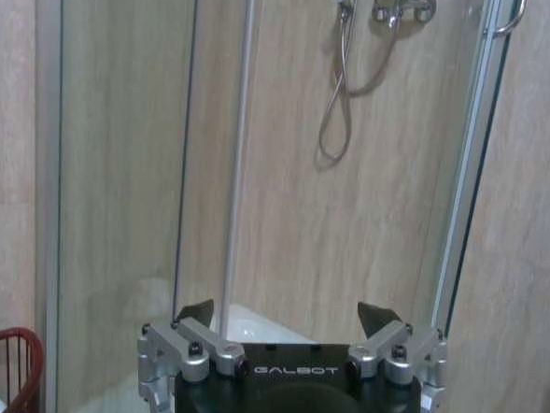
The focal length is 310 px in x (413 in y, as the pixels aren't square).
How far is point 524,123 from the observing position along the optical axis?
979 mm

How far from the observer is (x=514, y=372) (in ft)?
3.383

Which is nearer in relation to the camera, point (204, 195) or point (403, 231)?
point (204, 195)

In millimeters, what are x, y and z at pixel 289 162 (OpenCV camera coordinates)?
(60, -143, 1308)

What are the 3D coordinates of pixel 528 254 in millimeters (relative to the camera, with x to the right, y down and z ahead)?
(827, 118, 994)

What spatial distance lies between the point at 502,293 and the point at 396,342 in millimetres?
1145

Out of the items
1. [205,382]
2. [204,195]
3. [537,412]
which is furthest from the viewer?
[537,412]

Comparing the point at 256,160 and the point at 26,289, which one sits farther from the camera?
the point at 256,160

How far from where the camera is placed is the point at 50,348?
69.1 centimetres

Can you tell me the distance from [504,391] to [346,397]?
1269 millimetres

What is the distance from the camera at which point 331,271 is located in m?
1.264

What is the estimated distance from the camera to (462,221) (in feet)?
2.319

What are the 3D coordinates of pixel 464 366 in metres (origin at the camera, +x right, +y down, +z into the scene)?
(0.680, 0.432, 1.090)

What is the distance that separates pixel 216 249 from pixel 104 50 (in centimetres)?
40.2

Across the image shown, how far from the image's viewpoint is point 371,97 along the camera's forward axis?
3.814ft

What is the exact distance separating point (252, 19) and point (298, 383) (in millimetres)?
478

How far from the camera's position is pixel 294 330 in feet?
4.417

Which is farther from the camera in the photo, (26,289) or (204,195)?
(26,289)

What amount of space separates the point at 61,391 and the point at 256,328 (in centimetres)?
78.0

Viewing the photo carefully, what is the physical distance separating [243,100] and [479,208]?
35.70 inches

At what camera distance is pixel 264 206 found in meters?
1.366

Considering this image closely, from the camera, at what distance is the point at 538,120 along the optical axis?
0.965 metres

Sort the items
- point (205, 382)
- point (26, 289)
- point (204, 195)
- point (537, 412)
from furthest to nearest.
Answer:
point (537, 412) > point (26, 289) > point (204, 195) > point (205, 382)
